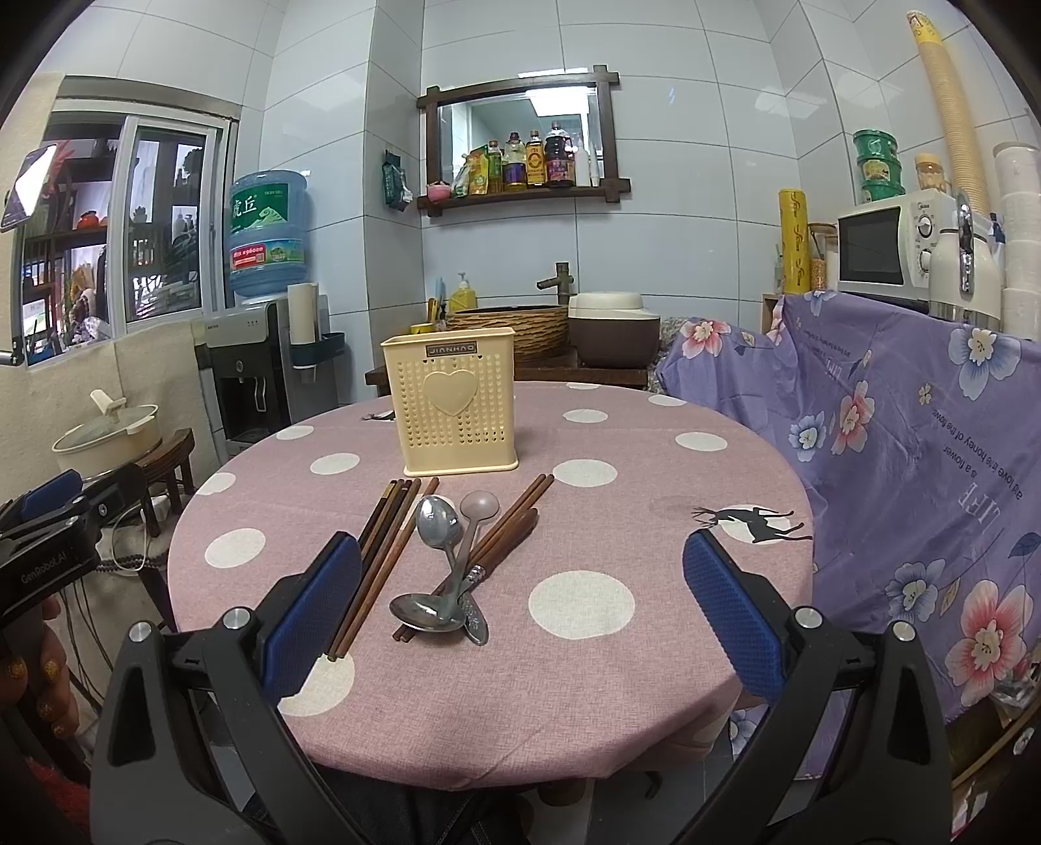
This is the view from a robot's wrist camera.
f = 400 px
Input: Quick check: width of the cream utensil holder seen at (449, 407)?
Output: 13.0 cm
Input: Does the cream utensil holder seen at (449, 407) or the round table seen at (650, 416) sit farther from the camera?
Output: The round table
